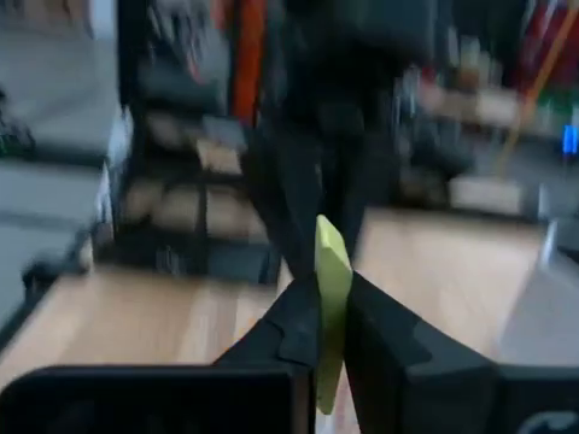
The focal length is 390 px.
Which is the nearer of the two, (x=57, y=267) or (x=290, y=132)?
(x=290, y=132)

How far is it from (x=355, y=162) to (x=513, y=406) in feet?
0.550

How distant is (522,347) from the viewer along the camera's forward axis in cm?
35.1

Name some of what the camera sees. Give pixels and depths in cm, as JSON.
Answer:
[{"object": "thin yellow-green strip", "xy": [332, 271], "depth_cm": 9.4}]

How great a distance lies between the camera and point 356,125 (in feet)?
0.657

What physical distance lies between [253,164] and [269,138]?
0.66 inches

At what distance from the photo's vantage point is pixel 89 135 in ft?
8.956

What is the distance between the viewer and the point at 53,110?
302.1cm

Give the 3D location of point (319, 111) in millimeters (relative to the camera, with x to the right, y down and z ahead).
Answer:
(15, -53, 197)

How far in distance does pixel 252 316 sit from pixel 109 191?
0.888 feet

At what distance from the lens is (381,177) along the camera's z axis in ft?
0.652

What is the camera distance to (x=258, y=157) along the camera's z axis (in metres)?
0.186

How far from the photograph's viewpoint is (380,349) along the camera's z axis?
65 millimetres

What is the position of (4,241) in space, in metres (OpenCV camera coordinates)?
(-1.271, 0.110, 1.717)

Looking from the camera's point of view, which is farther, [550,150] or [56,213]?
[550,150]

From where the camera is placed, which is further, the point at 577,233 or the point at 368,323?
the point at 577,233

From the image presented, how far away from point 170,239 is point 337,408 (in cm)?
27.1

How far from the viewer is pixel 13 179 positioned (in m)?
2.223
